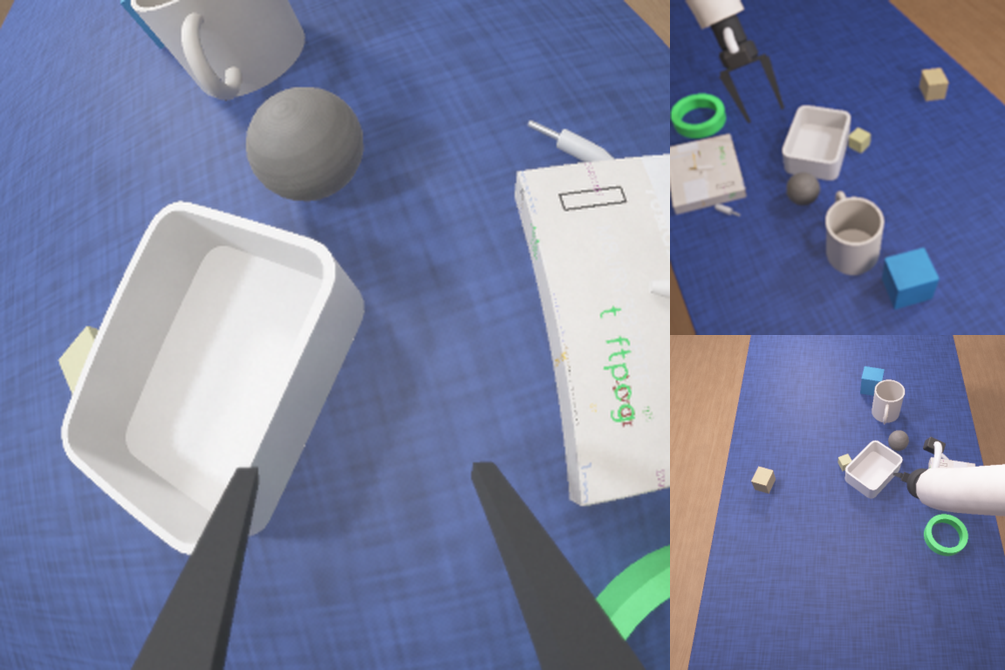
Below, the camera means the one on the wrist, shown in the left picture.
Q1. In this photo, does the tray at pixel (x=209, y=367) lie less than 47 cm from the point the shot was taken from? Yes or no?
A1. yes

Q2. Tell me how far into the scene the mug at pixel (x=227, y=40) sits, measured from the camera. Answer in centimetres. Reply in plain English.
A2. 22.1 cm or so.

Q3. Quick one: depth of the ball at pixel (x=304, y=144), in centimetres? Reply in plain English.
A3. About 18.0 cm.

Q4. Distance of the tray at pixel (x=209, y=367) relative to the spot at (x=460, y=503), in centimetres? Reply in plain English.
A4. It's about 13.5 cm.

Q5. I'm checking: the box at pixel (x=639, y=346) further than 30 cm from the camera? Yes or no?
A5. no

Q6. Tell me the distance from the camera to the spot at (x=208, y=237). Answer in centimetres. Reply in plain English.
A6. It's roughly 22.7 cm from the lens.

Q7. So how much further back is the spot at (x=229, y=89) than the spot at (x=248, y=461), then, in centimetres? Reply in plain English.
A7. Around 6.9 cm, I think.

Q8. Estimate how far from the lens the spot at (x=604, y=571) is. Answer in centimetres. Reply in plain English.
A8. That's 15.0 cm.

